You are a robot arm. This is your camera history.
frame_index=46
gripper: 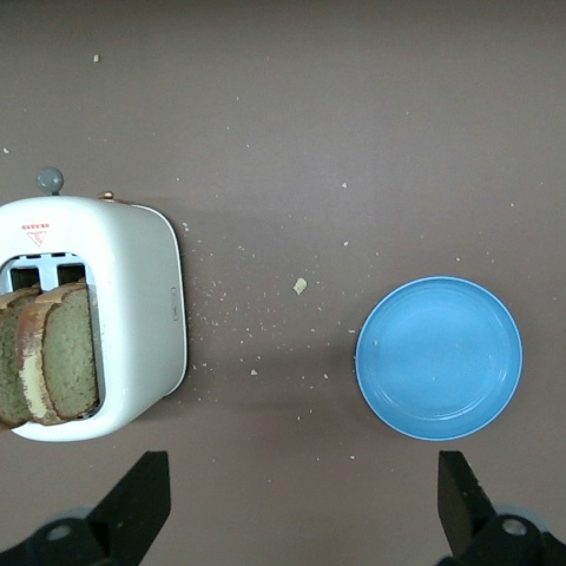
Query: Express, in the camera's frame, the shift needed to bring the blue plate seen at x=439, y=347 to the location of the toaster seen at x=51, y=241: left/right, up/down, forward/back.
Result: Left: 0.373 metres / up: 0.113 metres / back: 0.164 metres
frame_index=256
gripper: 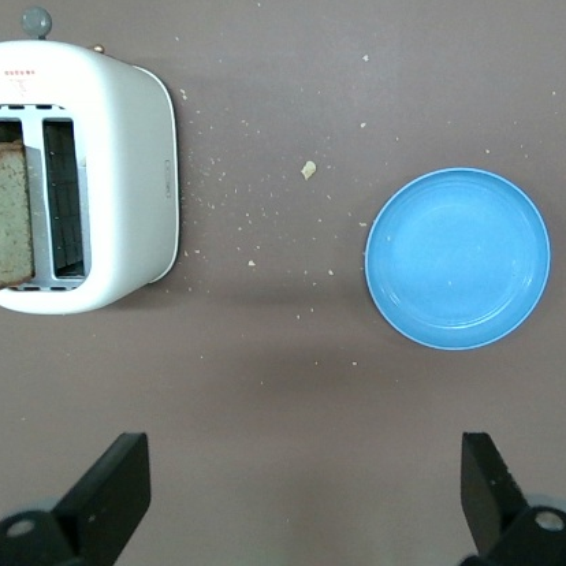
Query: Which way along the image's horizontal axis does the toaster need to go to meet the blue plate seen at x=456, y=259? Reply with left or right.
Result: Right
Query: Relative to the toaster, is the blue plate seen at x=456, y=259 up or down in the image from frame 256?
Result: Down
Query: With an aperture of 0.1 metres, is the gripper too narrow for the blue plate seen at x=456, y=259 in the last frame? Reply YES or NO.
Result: YES
